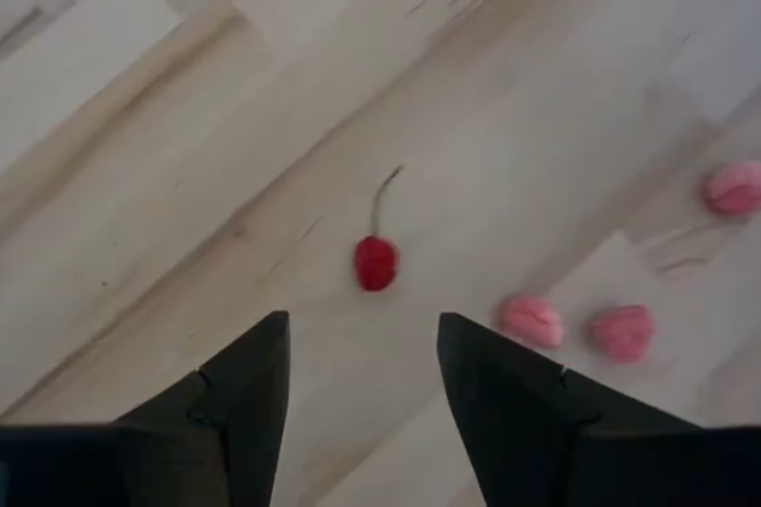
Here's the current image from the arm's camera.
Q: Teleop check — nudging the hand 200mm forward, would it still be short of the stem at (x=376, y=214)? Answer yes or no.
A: No.
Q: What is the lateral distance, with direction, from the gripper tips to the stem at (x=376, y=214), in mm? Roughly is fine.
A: right: 17
